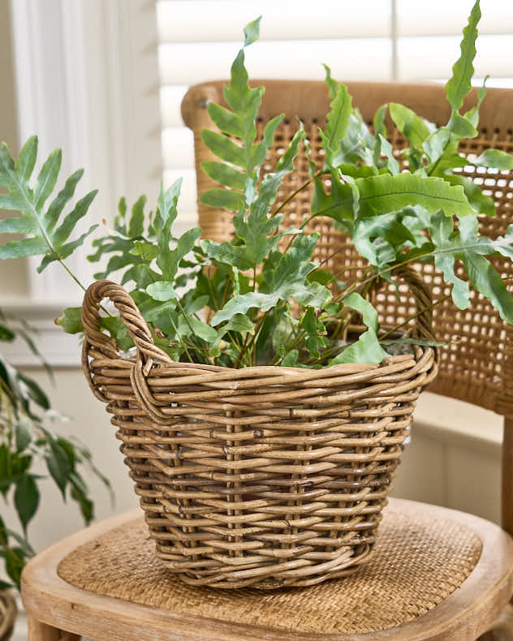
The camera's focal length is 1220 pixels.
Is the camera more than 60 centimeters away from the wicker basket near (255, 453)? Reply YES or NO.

YES

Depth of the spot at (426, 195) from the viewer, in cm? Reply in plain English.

The estimated depth of the spot at (426, 195) from the camera is 110.9 centimeters.

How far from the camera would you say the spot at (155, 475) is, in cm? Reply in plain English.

Seen from the camera, the spot at (155, 475) lies at a depth of 116.2 centimeters.

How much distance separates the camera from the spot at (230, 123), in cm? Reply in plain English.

The spot at (230, 123) sits 118.7 centimeters from the camera.

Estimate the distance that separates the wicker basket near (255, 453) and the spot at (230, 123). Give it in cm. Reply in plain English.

The Euclidean distance from the wicker basket near (255, 453) to the spot at (230, 123) measures 32.4 centimeters.

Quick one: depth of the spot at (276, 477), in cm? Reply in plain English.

As far as I can tell, the spot at (276, 477) is 111.4 centimeters from the camera.

